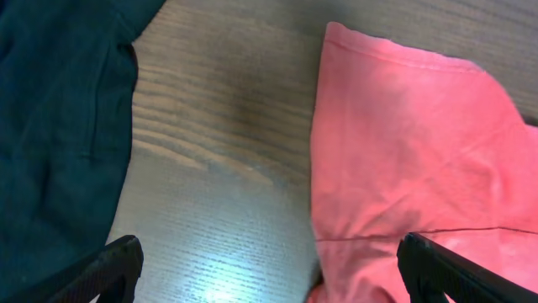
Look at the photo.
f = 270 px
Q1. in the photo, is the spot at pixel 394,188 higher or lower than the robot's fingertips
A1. The spot at pixel 394,188 is higher in the photo.

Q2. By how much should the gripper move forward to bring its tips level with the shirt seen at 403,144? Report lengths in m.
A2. Roughly 0.153 m ahead of the tips.

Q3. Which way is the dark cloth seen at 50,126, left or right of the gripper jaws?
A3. Easy: left.

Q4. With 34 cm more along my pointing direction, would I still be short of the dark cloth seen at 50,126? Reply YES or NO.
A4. NO

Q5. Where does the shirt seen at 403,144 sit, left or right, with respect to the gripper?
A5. The answer is right.

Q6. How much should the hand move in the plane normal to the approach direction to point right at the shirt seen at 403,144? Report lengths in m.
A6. Move 0.120 m to the right and 0.029 m down.

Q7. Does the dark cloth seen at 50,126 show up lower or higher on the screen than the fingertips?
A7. In the frame, the dark cloth seen at 50,126 appears higher than the fingertips.

